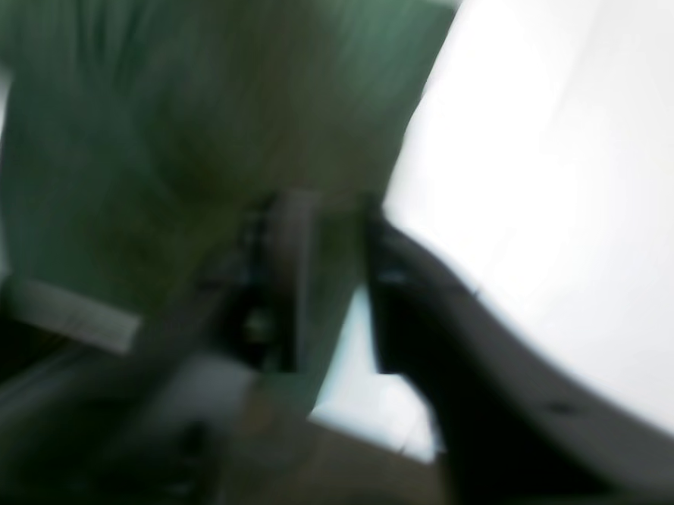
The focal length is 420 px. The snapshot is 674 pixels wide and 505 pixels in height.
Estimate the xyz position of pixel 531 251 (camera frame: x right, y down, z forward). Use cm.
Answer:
(9.9, 0.0, 21.3)

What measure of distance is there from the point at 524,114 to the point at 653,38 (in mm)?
62

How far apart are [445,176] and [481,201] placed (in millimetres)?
22

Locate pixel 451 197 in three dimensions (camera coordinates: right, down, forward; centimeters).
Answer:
(5.8, -2.8, 21.1)

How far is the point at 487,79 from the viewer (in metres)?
0.20

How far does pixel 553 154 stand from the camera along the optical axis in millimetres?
202

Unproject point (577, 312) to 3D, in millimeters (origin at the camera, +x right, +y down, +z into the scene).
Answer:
(126, 31, 218)

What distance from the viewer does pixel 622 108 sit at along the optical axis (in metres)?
0.20

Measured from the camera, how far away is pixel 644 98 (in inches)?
7.60

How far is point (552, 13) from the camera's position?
0.19 m

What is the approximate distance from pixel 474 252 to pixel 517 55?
95 millimetres

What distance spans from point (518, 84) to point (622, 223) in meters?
0.09

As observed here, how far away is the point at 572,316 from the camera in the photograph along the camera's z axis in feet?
0.72

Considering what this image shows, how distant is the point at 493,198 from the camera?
209mm

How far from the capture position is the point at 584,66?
0.19 metres

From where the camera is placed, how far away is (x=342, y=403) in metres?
0.24

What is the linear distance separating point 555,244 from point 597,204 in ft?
0.09

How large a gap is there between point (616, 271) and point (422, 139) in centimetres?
11.9
